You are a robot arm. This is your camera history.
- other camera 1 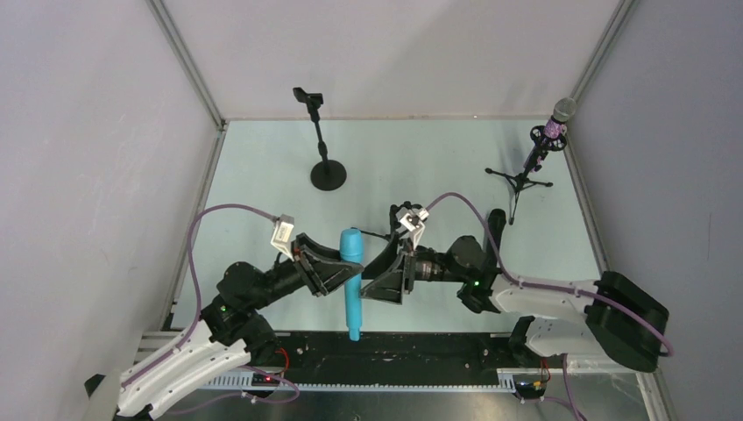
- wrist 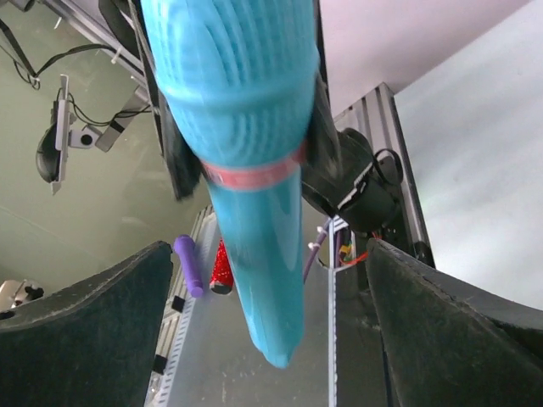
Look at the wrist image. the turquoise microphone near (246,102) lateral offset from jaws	left by 0.5 centimeters
